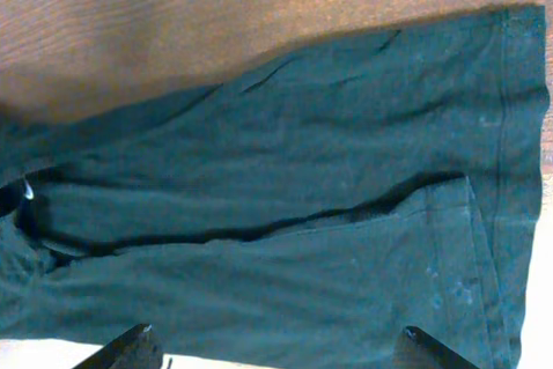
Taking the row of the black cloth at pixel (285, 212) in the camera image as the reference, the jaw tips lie below it.
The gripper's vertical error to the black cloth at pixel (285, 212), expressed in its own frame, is 0.05 m down.
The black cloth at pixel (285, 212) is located 0.20 m from the end effector's fingertips.
